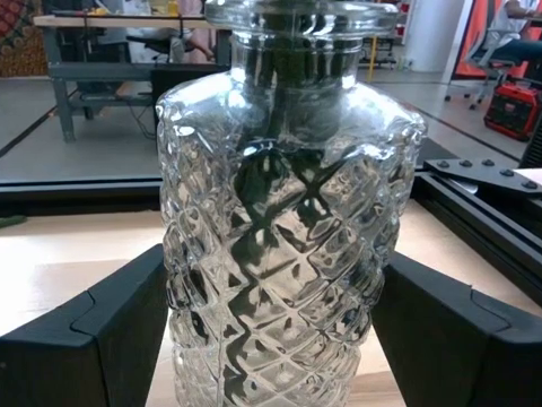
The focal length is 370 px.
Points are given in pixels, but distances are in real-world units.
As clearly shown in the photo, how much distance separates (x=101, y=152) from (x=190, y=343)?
2.54 m

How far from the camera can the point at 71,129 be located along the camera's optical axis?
252.6 centimetres

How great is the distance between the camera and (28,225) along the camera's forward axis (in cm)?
22.5

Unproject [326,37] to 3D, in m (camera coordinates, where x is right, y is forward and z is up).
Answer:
(0.010, 0.069, 0.031)

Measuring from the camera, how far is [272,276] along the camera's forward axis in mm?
76

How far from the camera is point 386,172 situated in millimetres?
73

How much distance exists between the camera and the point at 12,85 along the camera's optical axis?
146.70 inches

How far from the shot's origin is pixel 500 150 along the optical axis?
280.8 centimetres

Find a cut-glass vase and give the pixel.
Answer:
(276, 193)

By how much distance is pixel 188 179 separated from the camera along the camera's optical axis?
0.07 meters

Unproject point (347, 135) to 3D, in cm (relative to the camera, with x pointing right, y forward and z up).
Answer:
(1.4, 7.0, 1.3)

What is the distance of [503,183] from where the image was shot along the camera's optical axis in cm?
27.5

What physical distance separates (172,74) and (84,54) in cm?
66.4

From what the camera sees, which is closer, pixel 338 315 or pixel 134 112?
pixel 338 315

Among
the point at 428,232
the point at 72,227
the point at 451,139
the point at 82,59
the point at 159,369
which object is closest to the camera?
the point at 159,369

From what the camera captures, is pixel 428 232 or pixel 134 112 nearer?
pixel 428 232
